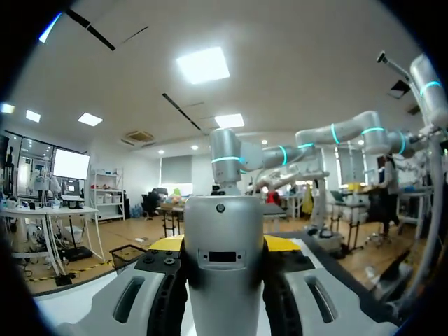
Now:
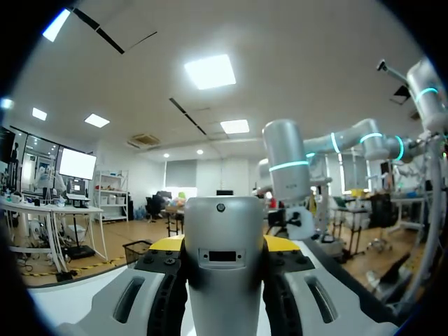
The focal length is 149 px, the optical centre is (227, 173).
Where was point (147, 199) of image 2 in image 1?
[143, 196]
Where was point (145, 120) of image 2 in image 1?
[139, 116]
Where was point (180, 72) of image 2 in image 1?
[173, 67]
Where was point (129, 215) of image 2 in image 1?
[126, 213]
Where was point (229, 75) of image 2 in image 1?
[223, 68]
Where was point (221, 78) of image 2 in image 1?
[215, 72]
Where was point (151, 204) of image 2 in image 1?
[147, 201]
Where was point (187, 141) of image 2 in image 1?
[182, 137]
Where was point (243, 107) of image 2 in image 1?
[237, 101]
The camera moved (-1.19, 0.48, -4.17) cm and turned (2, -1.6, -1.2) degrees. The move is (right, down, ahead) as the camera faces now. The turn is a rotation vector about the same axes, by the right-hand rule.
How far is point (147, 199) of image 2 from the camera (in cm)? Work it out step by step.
Match in image 1: (143, 196)
Lens distortion: too large to triangulate
Depth ≈ 514.2 cm
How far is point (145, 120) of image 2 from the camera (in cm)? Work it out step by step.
Match in image 1: (139, 116)
Lens distortion: too large to triangulate
Depth ≈ 285.8 cm
